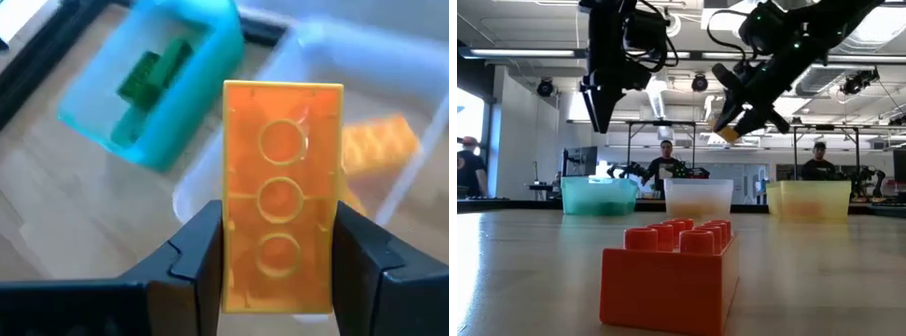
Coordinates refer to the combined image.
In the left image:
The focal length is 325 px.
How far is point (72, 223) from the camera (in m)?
0.34
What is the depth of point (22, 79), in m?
0.48
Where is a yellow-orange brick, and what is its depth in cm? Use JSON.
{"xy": [281, 211], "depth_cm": 8.6}
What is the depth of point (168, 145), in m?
0.31
